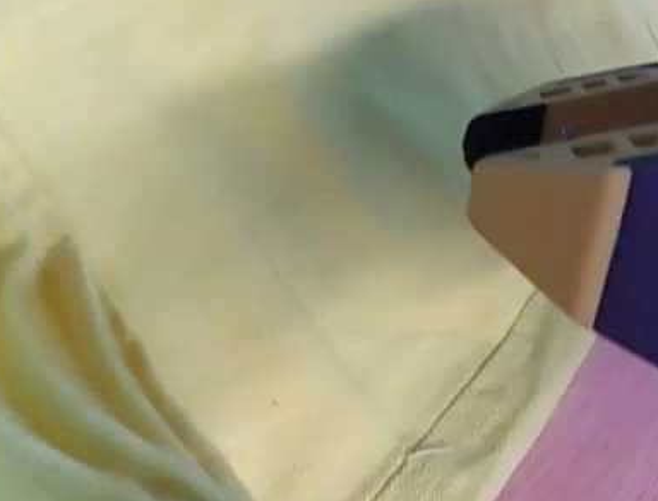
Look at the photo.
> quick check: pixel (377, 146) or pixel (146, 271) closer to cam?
pixel (146, 271)
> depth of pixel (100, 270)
19.0 centimetres
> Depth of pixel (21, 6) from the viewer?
20.3 centimetres
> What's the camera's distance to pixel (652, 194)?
13.0 centimetres
